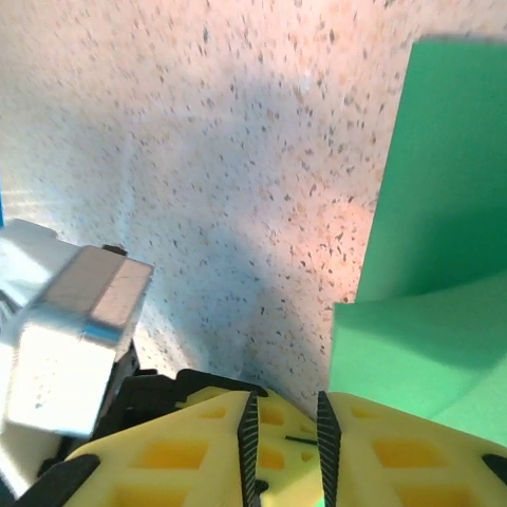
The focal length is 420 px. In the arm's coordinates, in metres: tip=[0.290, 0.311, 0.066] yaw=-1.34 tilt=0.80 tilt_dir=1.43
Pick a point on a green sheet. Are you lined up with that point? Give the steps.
Green sheet: pixel (477, 330)
Going straight down, the gripper lands at: (411, 337)
Gap right in the image ≈ 0.020 m
Gap up in the image ≈ 0.008 m
Image right, in the arm's axes = (cos(yaw), sin(yaw)) = (cos(-1.34), sin(-1.34)) = (0.229, -0.973)
Image up, in the arm's axes = (-sin(yaw), cos(yaw)) = (0.973, 0.229)
Move = gap right * image right + gap up * image up = 0.020 * (0.229, -0.973) + 0.008 * (0.973, 0.229) = (0.012, -0.018) m
Target = tip + move = (0.290, 0.311) + (0.012, -0.018) = (0.302, 0.293) m
Length of the move = sqrt(0.012^2 + (-0.018)^2) = 0.022 m
Lined up (within 0.02 m)? 0.022 >= 0.02, so no
